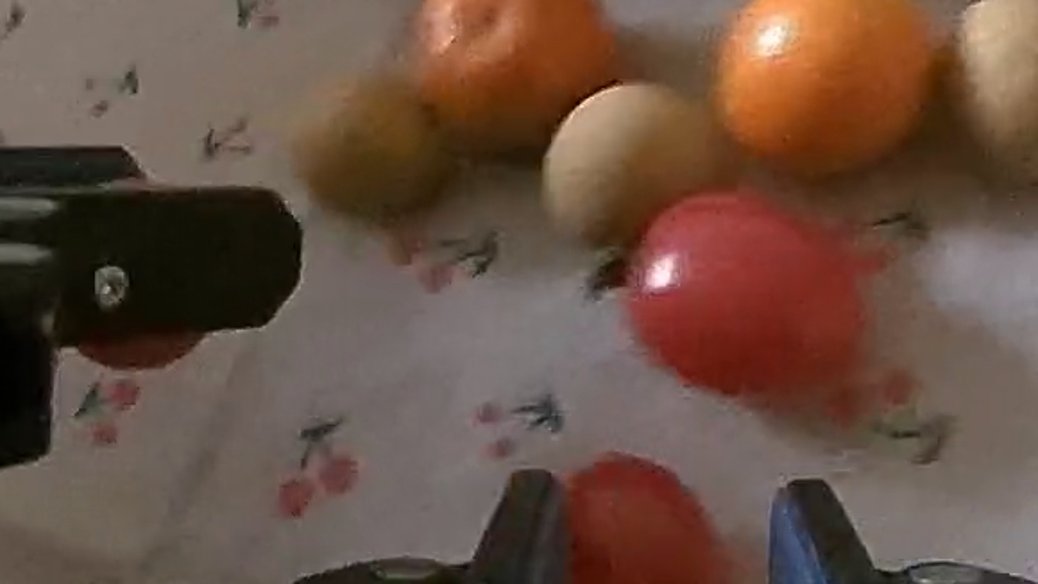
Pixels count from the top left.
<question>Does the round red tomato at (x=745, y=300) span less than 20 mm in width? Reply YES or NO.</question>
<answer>NO</answer>
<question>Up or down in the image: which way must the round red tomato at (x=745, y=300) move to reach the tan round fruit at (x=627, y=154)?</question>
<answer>up</answer>
